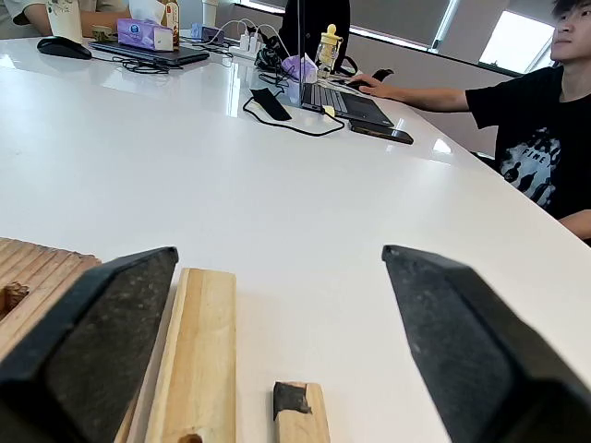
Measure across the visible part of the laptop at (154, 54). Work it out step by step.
True size ~ 29.1 cm
Edge pixels: (105, 51), (206, 58)
Size in the image = sqrt((206 - 105)**2 + (58 - 51)**2) = 101 px
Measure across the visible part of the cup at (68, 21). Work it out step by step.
True size ~ 6.8 cm
Edge pixels: (50, 23), (79, 20)
Size in the image = sqrt((79 - 50)**2 + (23 - 20)**2) = 29 px
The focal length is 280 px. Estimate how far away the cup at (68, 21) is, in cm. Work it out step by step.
Distance = focal length * true size / size in the image = 280 * 6.8 / 29 = 65.7 cm
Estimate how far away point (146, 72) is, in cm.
64.0
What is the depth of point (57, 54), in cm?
60.7
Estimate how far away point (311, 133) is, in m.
0.532
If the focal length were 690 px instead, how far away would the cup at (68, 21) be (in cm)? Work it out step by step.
Distance = focal length * true size / size in the image = 690 * 6.8 / 29 = 161.8 cm
